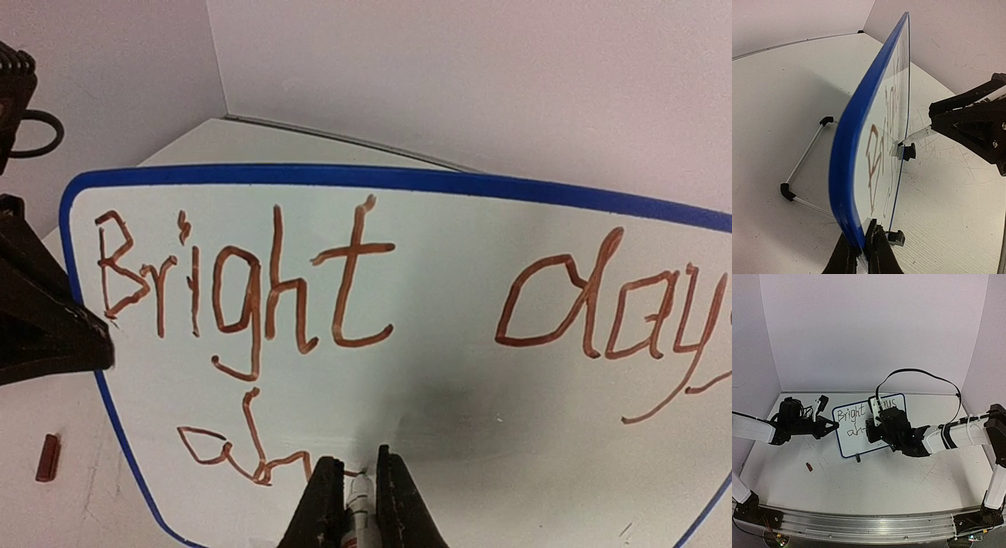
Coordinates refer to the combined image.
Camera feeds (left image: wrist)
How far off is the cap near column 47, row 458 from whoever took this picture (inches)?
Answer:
8.7in.
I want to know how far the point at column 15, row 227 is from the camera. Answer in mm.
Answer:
127mm.
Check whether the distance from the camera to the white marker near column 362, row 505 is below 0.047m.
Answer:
No.
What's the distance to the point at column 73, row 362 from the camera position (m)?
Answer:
0.129m.
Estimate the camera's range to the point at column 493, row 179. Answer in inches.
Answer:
3.6in.
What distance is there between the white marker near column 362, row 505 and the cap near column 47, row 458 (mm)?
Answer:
301mm.
